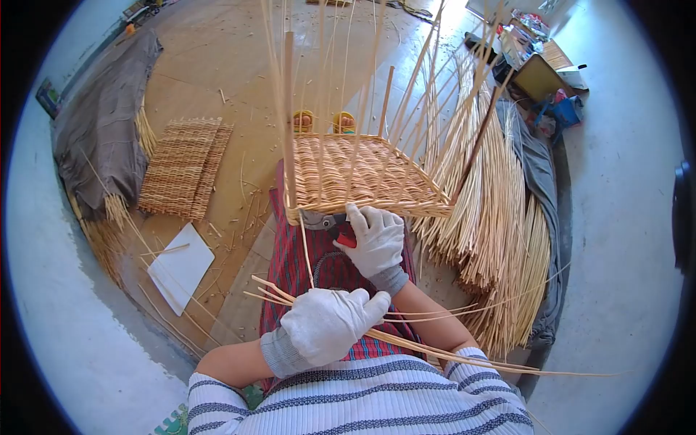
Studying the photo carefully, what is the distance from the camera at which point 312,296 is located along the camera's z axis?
0.829 feet

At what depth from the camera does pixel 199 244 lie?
0.784 meters

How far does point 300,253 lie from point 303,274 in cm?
4.9

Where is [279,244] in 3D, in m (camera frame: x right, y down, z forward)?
(-0.163, 0.063, 0.505)

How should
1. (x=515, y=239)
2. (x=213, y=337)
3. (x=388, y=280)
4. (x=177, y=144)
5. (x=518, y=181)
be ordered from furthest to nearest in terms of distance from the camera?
1. (x=518, y=181)
2. (x=515, y=239)
3. (x=177, y=144)
4. (x=213, y=337)
5. (x=388, y=280)

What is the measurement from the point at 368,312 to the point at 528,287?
1187mm

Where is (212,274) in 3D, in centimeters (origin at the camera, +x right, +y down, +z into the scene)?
(-56.2, 23.7, 77.5)

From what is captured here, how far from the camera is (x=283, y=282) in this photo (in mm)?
454

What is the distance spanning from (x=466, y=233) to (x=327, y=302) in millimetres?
823

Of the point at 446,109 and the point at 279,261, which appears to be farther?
the point at 446,109

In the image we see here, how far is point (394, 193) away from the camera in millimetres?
534

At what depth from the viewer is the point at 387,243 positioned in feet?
1.243

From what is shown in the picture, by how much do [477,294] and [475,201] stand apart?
45.8 centimetres

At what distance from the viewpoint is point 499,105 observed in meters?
1.296

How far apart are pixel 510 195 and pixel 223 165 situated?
146.9 centimetres

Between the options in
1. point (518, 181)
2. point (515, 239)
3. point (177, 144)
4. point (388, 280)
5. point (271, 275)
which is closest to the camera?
point (388, 280)

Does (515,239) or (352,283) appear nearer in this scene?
(352,283)

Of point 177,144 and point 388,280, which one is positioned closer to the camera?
point 388,280

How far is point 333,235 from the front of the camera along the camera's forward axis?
0.418 metres

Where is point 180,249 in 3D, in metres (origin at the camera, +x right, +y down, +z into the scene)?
(-0.729, 0.138, 0.759)

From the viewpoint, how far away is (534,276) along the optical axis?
0.875 meters

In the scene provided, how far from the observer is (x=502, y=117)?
124.3cm

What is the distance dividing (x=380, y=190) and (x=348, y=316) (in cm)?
36.0
